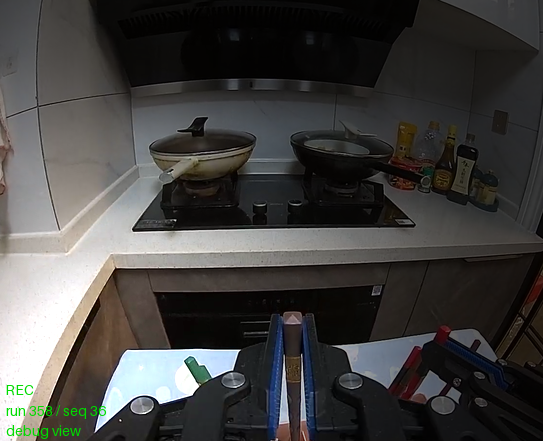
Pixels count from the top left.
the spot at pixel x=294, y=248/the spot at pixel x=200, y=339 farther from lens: spot at pixel x=200, y=339
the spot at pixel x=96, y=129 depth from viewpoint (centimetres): 76.3
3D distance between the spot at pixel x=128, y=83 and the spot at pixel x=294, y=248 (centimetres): 89.2
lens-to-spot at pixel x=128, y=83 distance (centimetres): 95.7
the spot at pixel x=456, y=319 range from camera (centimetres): 82.5
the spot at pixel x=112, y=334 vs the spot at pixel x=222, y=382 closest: spot at pixel x=222, y=382
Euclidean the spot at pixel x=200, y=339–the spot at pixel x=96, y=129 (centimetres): 69.2
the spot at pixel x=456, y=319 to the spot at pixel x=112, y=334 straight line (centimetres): 103.4
